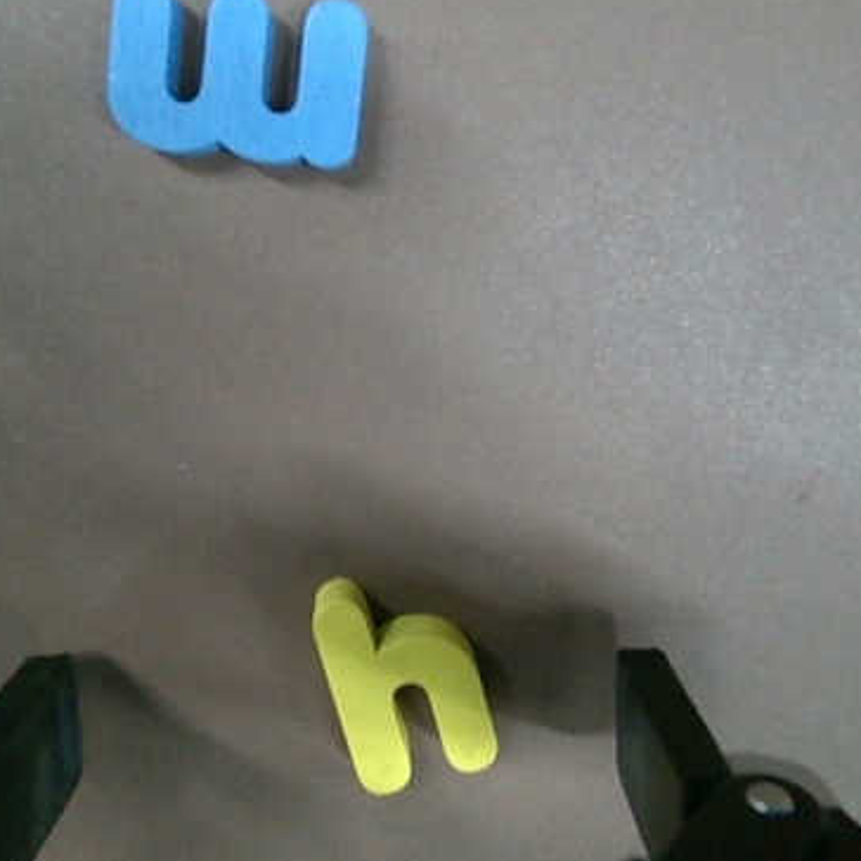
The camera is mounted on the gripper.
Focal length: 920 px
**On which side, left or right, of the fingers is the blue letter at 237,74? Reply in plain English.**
The side of the gripper that the blue letter at 237,74 is on is the left.

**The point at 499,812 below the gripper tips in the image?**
Yes.

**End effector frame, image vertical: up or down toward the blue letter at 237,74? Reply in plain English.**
To aim directly at the blue letter at 237,74, the end effector must shift, in its own camera frame, up.

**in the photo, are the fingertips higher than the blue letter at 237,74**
No.

